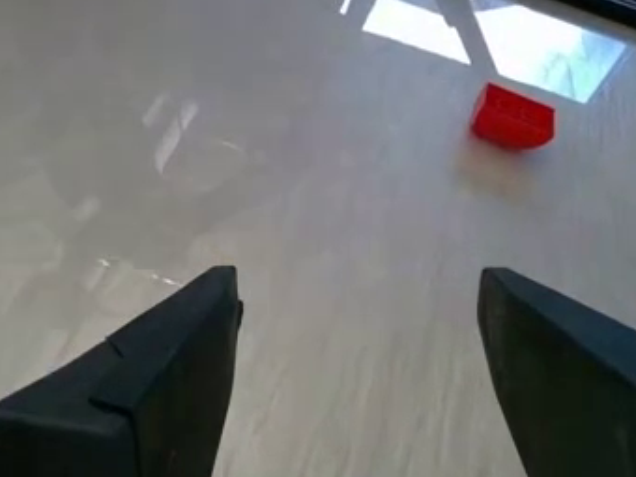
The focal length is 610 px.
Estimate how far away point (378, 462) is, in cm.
22.8
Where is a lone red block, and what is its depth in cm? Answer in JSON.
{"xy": [513, 116], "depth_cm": 37.8}
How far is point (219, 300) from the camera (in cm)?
9.1
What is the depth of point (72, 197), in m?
0.282
